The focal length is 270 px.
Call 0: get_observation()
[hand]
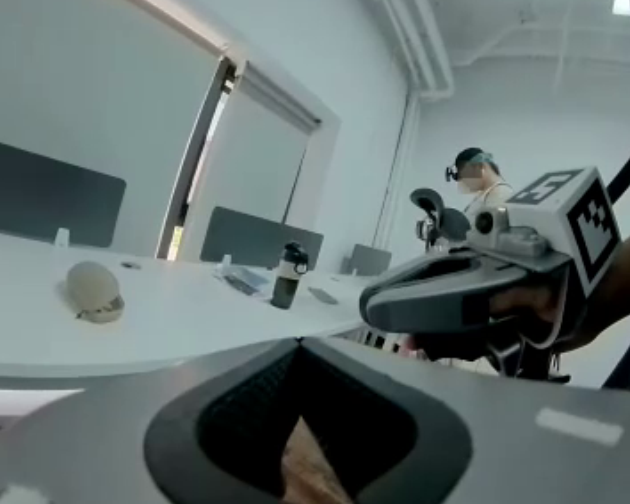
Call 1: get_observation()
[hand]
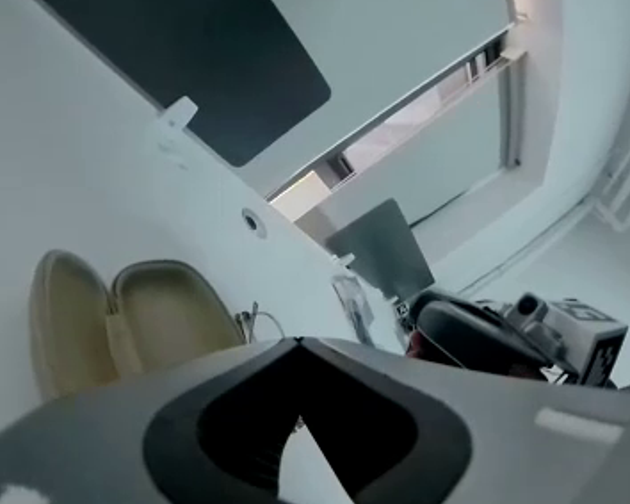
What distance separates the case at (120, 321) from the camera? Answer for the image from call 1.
I'd say 0.17 m.

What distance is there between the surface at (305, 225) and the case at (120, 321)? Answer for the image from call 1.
It's about 0.90 m.

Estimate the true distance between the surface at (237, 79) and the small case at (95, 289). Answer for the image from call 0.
Approximately 1.27 m.

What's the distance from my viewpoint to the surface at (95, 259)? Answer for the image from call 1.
Around 0.18 m.

